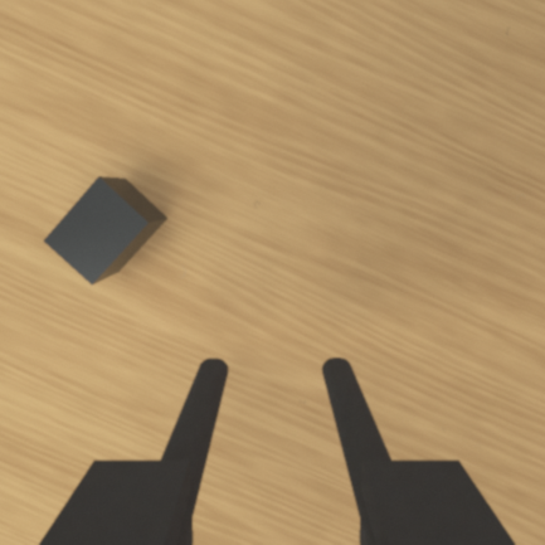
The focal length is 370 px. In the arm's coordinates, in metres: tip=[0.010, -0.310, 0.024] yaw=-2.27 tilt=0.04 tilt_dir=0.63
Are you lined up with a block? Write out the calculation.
Block: at (105, 228)
Going straight down, the gripper lands at: (277, 338)
Offset right in the picture ≈ -0.069 m
Offset up in the picture ≈ 0.056 m
Picture right, in the arm's axes = (cos(yaw), sin(yaw)) = (cos(-2.27), sin(-2.27)) = (-0.644, -0.765)
Picture up, in the arm's axes = (-sin(yaw), cos(yaw)) = (0.765, -0.644)
Move = offset right × picture right + offset up × picture up = -0.069 × (-0.644, -0.765) + 0.056 × (0.765, -0.644) = (0.087, 0.017) m
New position = tip + move = (0.010, -0.310) + (0.087, 0.017) = (0.097, -0.293) m
Distance to move = √(0.087² + 0.017²) = 0.089 m
Lined up (within 0.02 m)? 0.089 ≥ 0.02, so no
